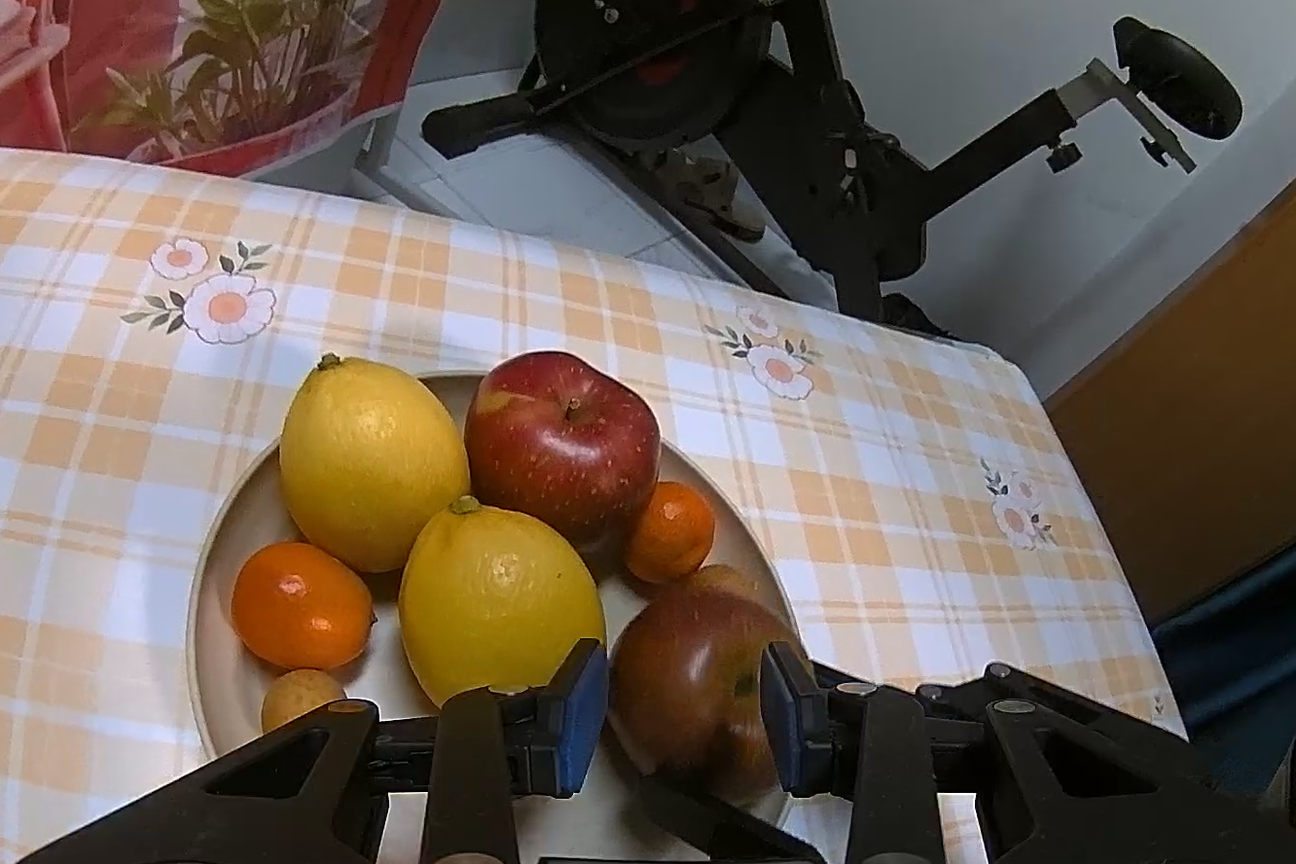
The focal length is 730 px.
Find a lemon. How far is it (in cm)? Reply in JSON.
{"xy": [499, 597], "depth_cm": 17.4}
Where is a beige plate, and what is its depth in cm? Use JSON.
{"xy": [601, 821], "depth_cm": 20.7}
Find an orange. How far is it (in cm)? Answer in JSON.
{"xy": [299, 610], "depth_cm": 17.1}
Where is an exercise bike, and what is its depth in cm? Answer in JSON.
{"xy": [661, 0], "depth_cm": 99.0}
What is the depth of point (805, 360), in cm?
39.4
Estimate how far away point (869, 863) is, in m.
0.062
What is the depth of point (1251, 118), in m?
0.804
